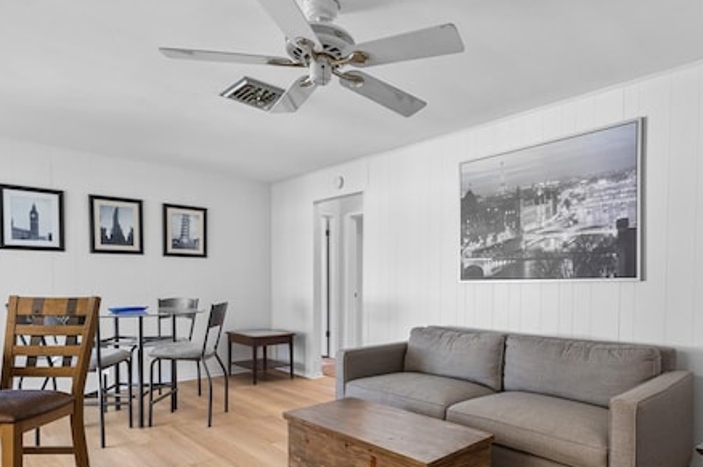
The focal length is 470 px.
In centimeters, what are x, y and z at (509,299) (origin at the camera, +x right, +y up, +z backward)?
(113, -47, -323)

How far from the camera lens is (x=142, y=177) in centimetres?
500

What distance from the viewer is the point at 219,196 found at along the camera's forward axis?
218 inches

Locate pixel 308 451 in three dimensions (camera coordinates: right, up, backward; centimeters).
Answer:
(-20, -106, -226)

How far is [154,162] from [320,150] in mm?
1800

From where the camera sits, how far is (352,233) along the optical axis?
21.9 ft

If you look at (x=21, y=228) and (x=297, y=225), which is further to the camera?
(x=297, y=225)

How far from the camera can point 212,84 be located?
3026mm

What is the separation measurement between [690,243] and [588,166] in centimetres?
74

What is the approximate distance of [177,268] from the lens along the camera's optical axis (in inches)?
204

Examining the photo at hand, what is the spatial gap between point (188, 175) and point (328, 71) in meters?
3.57

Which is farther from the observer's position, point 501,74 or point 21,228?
point 21,228

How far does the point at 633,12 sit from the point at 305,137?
101 inches

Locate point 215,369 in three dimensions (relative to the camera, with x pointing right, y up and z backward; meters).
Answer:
(-1.48, -1.53, -5.35)

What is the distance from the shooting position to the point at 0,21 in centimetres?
239

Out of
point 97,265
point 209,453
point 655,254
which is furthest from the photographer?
point 97,265

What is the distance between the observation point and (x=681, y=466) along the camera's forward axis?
2.09 metres

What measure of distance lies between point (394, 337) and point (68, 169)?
3.29m

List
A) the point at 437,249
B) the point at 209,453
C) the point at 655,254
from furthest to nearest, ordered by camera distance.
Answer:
the point at 437,249, the point at 209,453, the point at 655,254

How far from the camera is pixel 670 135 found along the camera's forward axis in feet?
8.18

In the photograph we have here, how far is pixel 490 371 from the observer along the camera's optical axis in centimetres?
288

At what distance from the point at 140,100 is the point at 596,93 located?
2.90 m

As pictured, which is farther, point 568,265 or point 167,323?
point 167,323
